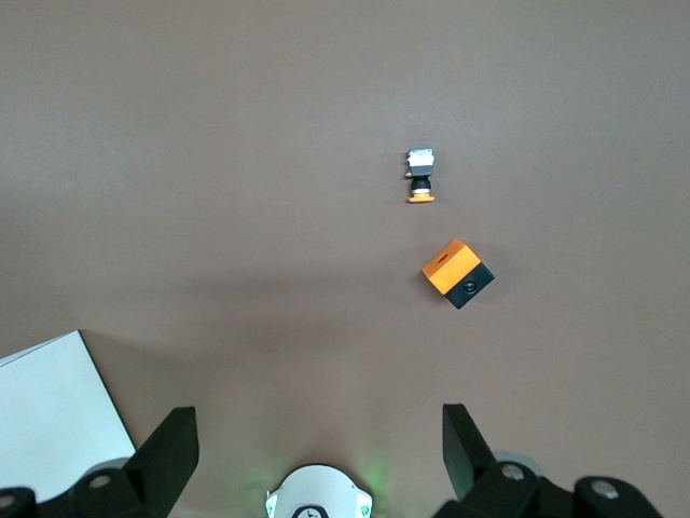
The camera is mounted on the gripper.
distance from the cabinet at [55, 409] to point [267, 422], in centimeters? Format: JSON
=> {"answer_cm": 31.8}
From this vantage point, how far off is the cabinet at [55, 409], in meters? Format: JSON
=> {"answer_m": 0.599}
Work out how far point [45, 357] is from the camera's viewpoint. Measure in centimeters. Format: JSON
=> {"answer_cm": 61.5}
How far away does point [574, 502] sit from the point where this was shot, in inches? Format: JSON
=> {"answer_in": 3.9}
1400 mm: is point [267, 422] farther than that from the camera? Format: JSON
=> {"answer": false}
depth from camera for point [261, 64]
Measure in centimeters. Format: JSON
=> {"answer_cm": 62.2}
